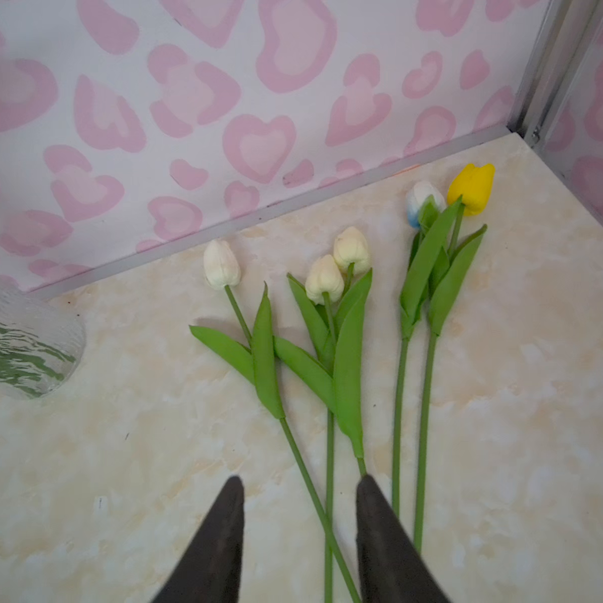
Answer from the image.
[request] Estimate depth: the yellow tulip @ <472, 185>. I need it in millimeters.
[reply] 298 millimeters
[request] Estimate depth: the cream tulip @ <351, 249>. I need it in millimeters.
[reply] 295 millimeters
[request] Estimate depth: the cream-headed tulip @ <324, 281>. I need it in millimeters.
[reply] 283 millimeters
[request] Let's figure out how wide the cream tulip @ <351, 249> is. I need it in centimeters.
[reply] 3.1 centimeters
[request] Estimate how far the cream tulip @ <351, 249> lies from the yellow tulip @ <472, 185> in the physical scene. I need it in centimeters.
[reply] 12.0 centimeters
